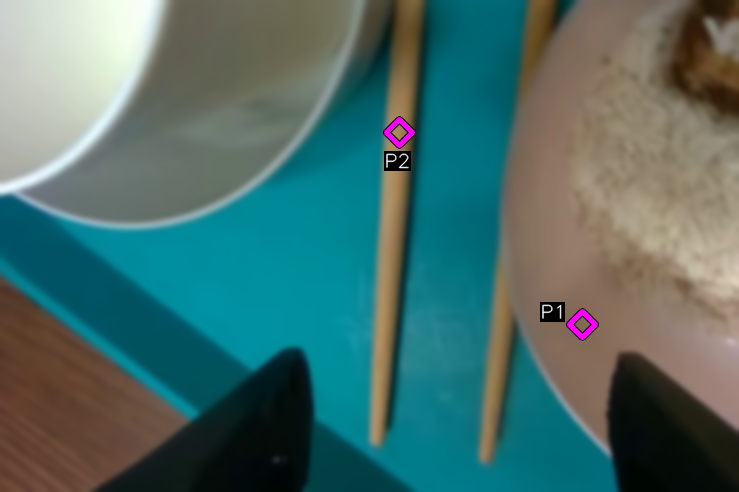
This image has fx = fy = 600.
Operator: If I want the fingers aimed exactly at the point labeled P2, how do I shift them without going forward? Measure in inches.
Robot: 0.6 inches to the left, 0.6 inches up
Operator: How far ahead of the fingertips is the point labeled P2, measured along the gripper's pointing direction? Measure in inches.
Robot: 2.9 inches
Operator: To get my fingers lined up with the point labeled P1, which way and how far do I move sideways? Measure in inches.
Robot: 1.1 inches to the right
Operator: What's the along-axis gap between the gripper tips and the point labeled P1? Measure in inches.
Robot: 1.3 inches
